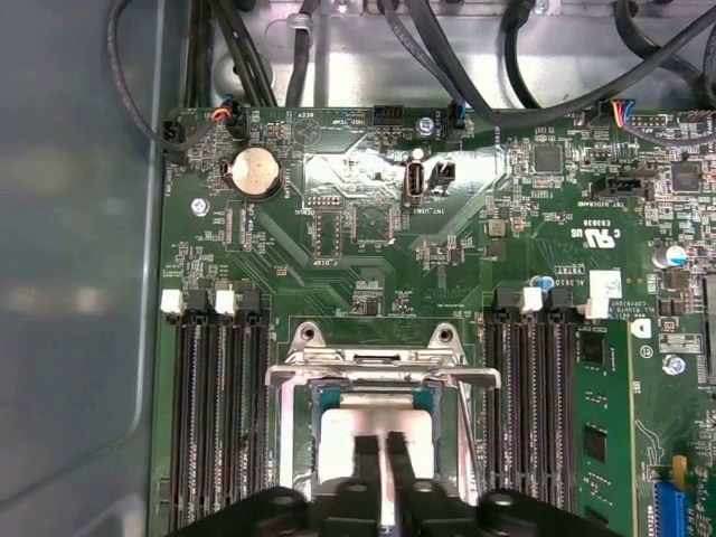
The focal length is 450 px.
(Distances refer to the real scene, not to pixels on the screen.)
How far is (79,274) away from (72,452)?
5.4cm

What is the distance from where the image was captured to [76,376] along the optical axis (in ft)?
0.444

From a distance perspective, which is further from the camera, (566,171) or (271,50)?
(271,50)

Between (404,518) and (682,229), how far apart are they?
0.167 m

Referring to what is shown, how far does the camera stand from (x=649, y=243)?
0.601 ft

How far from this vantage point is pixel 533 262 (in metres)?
0.183

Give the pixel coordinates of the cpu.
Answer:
(350,431)

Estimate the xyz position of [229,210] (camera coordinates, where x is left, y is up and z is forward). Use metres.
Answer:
(0.053, 0.026, 0.186)

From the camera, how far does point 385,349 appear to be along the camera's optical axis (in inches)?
7.04

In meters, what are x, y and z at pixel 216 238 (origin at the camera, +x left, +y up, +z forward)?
(0.058, 0.014, 0.185)

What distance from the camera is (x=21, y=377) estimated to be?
11.3 cm

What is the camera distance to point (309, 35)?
20.8 centimetres

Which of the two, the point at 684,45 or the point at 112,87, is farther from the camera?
the point at 684,45

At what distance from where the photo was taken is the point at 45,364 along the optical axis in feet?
0.398

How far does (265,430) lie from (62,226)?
0.103 m

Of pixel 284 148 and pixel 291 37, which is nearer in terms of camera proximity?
pixel 284 148

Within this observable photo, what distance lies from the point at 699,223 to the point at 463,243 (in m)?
0.100

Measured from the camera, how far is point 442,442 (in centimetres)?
17.5
